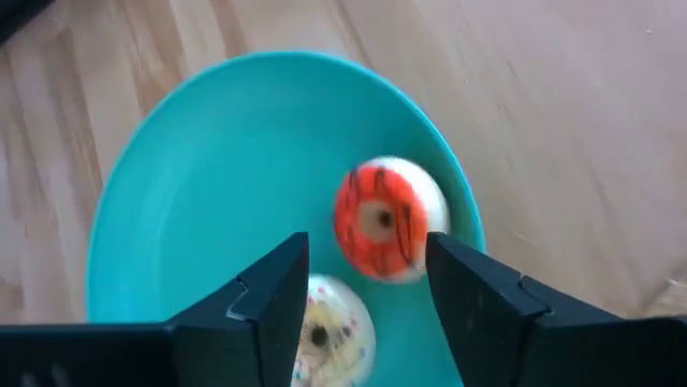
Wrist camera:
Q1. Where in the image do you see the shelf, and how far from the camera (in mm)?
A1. not in this picture

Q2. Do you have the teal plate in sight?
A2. yes

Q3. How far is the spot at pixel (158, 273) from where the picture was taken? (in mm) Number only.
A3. 190

